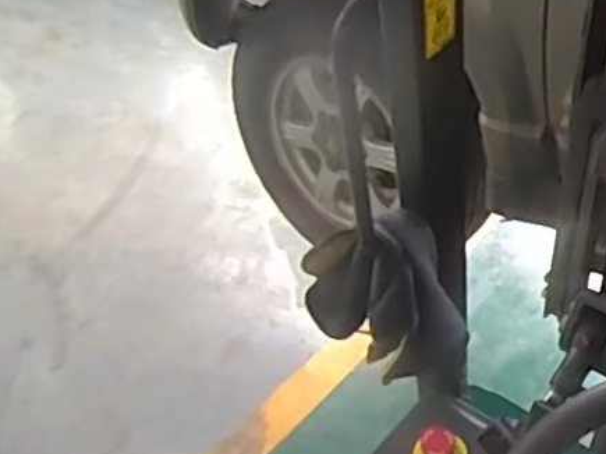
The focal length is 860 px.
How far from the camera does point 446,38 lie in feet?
2.200

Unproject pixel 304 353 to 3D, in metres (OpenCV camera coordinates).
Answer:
(0.004, 0.360, 2.434)

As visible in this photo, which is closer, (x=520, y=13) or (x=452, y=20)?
(x=452, y=20)

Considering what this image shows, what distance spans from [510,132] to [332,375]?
1061 millimetres

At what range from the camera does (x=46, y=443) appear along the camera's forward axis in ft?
6.978

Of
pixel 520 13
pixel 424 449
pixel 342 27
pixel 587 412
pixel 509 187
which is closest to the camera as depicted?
pixel 587 412

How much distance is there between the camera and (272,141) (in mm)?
2027

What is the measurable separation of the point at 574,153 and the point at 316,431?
1207 millimetres

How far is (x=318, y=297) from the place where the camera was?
85.2 cm

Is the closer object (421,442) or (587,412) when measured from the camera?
(587,412)

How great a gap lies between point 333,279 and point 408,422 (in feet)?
0.772

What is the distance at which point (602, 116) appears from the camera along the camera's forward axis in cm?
119.6

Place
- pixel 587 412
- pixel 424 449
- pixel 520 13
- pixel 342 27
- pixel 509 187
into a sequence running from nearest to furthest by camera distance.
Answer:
pixel 587 412 → pixel 342 27 → pixel 424 449 → pixel 520 13 → pixel 509 187

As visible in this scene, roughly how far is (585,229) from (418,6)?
2.437ft

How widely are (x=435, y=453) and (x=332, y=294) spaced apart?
213 millimetres

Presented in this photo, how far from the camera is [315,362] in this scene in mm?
2380

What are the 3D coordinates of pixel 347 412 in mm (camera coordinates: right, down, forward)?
(119, 498, 2268)

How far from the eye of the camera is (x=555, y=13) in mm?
1304

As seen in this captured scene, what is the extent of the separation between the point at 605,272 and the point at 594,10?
458mm

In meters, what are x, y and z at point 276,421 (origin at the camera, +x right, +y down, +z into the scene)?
(-0.070, 0.514, 2.254)

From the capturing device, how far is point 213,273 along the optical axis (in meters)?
2.688

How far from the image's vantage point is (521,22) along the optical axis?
1.390 metres
